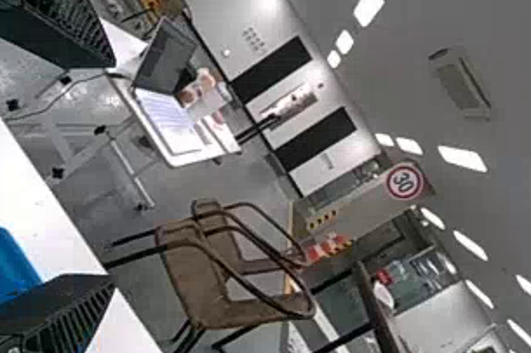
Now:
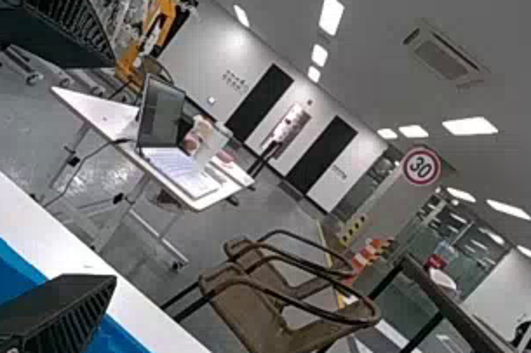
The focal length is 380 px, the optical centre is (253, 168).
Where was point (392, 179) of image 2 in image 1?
[373, 185]
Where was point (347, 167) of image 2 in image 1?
[336, 159]
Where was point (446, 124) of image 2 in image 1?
[441, 148]
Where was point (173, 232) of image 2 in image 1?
[147, 174]
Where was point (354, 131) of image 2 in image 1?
[353, 127]
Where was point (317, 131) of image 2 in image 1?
[319, 116]
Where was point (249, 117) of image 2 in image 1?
[257, 82]
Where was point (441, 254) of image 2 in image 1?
[391, 272]
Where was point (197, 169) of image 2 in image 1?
[186, 124]
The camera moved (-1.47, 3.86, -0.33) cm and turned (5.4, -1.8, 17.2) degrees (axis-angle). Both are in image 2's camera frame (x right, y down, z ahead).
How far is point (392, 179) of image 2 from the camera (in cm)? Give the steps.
Same point in image 1: (373, 185)
Lens distortion: small
With the camera's turn undone = (373, 185) rotated by (-5.4, 1.8, -17.2) degrees = (392, 182)
Shift in y = 182 - 179 = 3 px, too small to triangulate
Depth by eye ≈ 776.2 cm
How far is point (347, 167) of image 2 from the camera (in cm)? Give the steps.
Same point in image 1: (336, 159)
Lens distortion: small
With the camera's turn undone = (336, 159) rotated by (-5.4, 1.8, -17.2) degrees = (347, 168)
Shift in y = 168 - 167 = 1 px, too small to triangulate
Depth by eye ≈ 829.4 cm
